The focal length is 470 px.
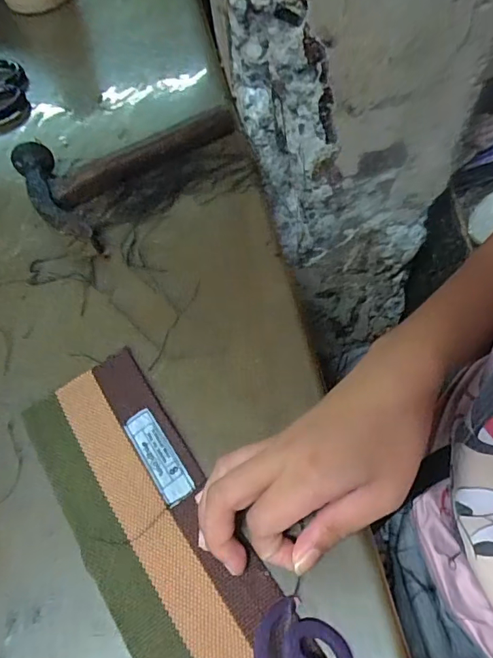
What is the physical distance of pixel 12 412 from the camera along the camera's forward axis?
322 mm

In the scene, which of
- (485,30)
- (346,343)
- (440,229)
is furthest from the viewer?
(346,343)

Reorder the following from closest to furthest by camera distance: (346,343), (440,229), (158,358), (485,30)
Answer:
(158,358)
(485,30)
(440,229)
(346,343)

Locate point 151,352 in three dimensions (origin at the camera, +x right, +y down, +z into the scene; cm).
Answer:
(-6.6, 1.7, 33.3)

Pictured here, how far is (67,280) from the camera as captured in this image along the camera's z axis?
1.234ft

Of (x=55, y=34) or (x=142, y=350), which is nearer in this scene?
(x=142, y=350)

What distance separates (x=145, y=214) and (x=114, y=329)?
113 mm

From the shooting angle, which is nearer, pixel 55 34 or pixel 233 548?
pixel 233 548

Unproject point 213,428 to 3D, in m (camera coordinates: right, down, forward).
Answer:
(-0.020, 0.064, 0.299)

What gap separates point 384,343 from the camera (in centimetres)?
26.9

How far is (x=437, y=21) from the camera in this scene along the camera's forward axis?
35.0cm

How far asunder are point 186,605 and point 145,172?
0.33 meters

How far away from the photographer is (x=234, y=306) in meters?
0.35

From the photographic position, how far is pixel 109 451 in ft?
0.97

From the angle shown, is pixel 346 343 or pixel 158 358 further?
pixel 346 343

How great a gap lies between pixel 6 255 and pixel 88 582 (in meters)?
0.26

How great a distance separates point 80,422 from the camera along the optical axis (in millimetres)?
309

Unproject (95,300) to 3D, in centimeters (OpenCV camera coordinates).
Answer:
(-11.3, -2.0, 36.2)

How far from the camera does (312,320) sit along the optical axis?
0.68m

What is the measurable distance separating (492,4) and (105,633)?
0.49 meters

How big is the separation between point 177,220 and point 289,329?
0.474 ft

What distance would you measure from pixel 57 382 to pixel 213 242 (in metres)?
0.16

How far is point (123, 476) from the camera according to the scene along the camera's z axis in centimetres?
28.7
